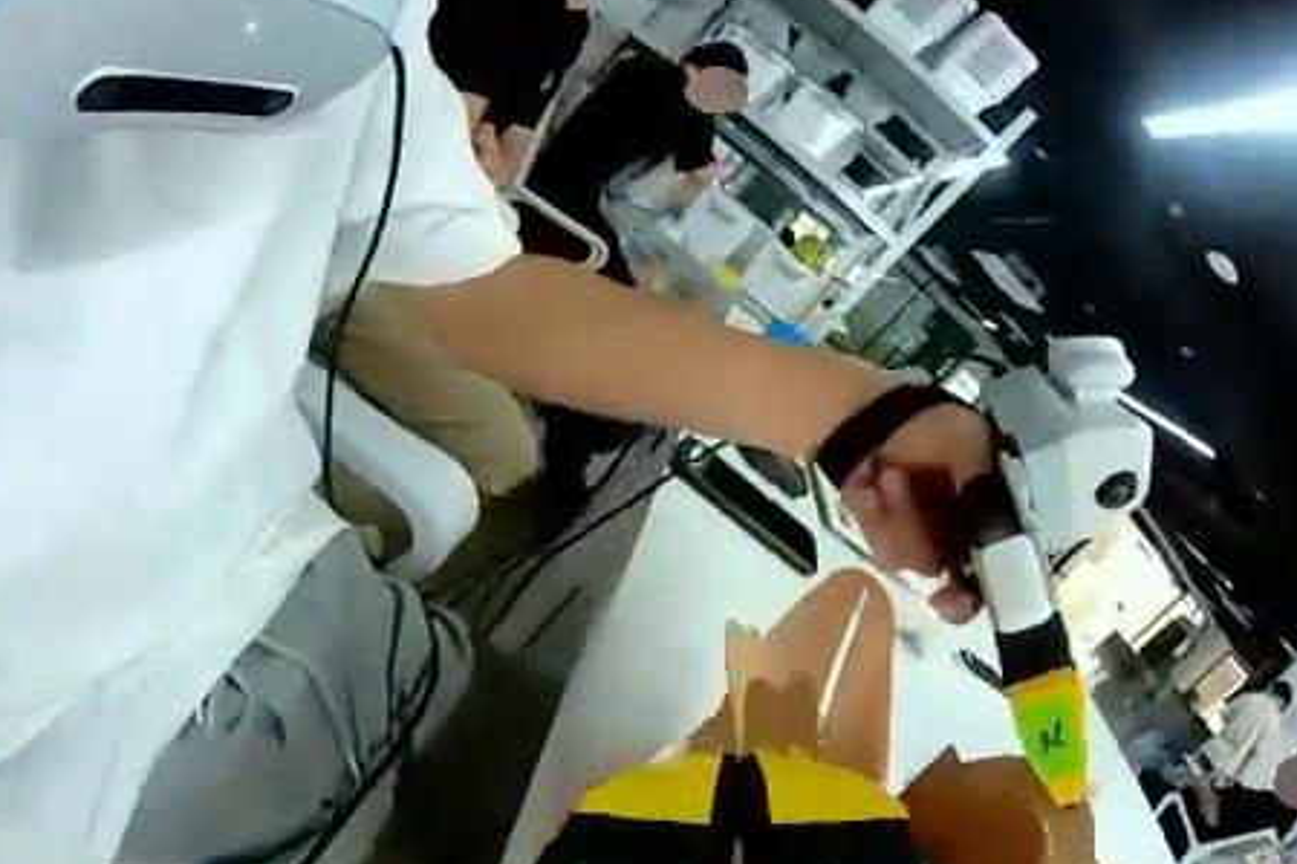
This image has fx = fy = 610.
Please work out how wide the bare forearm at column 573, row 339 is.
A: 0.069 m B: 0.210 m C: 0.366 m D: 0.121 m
A
